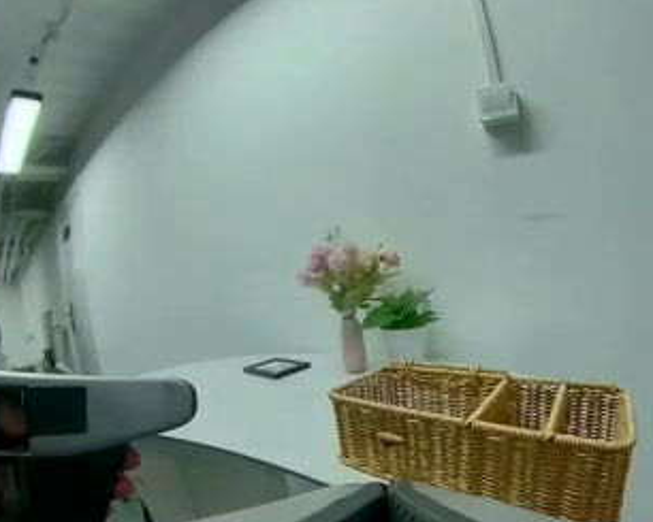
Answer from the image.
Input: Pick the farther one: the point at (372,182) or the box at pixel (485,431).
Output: The point at (372,182)
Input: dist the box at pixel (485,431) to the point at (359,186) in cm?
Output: Approx. 79.0 cm
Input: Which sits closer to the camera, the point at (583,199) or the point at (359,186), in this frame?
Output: The point at (583,199)
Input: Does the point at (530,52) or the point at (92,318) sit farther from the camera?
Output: The point at (92,318)
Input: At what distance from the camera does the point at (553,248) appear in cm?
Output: Approx. 61.6 cm
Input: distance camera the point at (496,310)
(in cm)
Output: Approx. 68.4 cm
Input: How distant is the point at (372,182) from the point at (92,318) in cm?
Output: Approx. 279.9 cm
